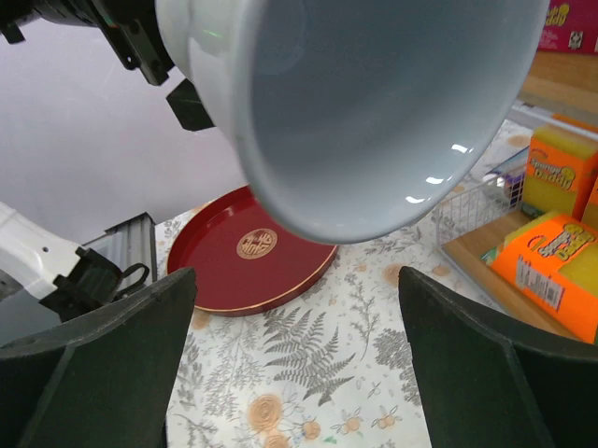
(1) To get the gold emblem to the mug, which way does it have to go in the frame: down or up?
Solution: Up.
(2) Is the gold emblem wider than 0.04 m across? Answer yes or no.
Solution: Yes.
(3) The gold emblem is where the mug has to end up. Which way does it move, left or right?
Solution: Left.
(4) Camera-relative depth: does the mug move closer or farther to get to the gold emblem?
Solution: Farther.
